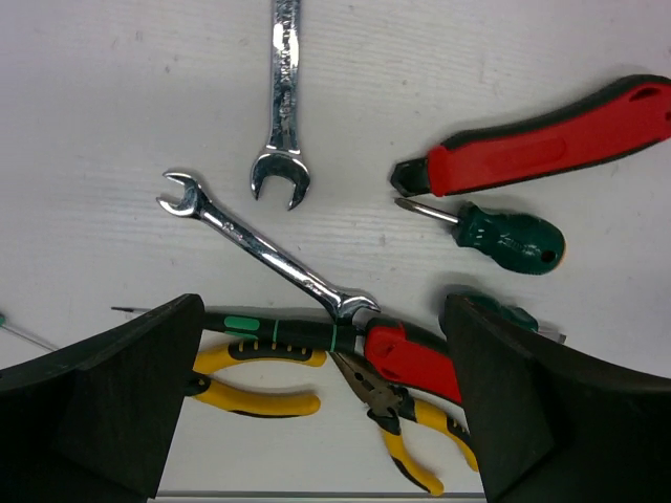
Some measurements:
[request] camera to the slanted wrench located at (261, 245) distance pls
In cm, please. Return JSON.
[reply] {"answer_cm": 23.1}
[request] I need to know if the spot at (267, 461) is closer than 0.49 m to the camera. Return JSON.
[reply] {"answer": true}
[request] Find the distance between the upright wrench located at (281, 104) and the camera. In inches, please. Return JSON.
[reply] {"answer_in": 8.1}
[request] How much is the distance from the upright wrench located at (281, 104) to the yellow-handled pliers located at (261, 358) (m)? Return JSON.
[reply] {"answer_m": 0.145}
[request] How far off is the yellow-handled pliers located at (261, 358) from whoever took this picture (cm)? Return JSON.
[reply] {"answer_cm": 24.6}
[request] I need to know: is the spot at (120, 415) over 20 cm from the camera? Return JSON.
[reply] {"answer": false}
